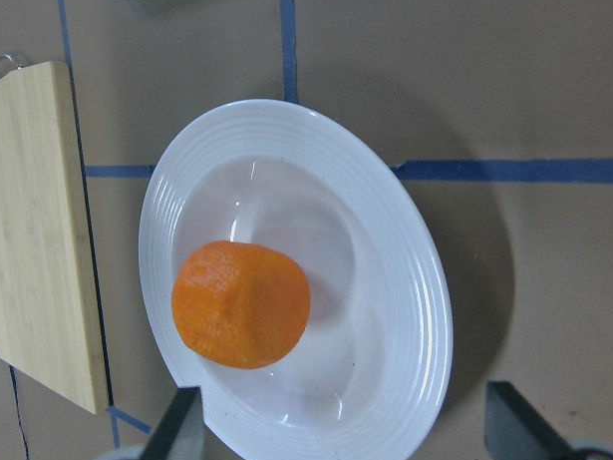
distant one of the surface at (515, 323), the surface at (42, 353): The surface at (42, 353)
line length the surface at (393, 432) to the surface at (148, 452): 6.1 inches
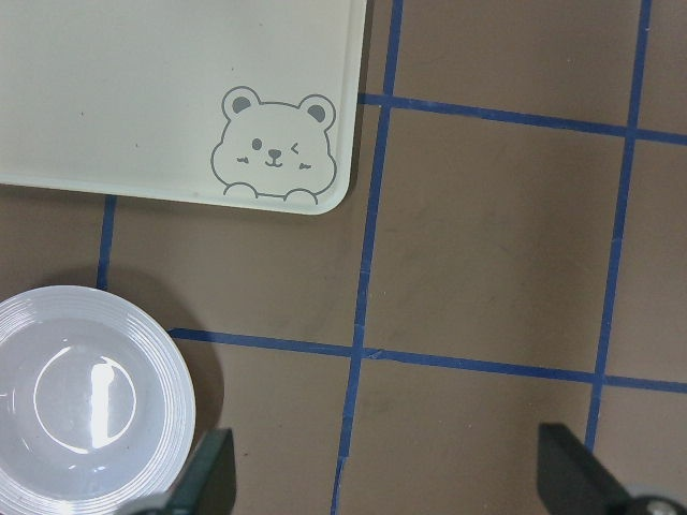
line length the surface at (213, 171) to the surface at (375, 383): 10.0 inches
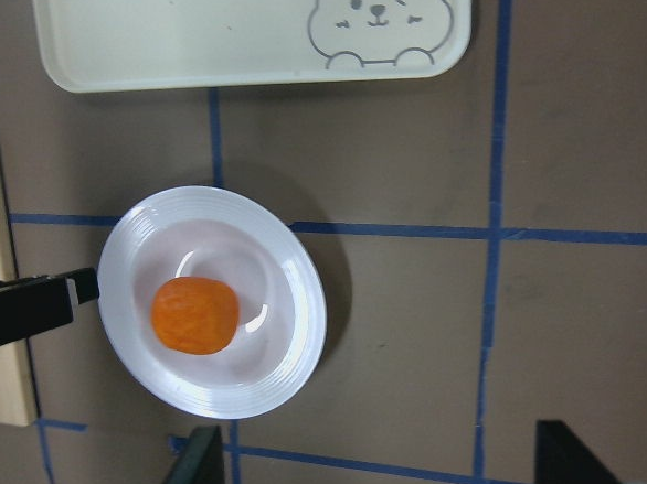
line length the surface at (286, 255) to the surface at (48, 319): 7.5 inches
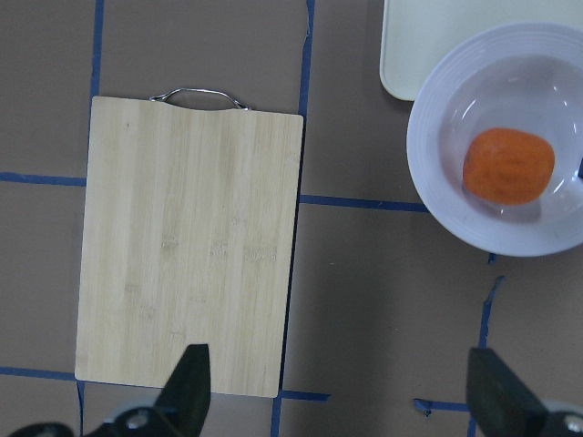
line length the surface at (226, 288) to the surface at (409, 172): 10.0 inches
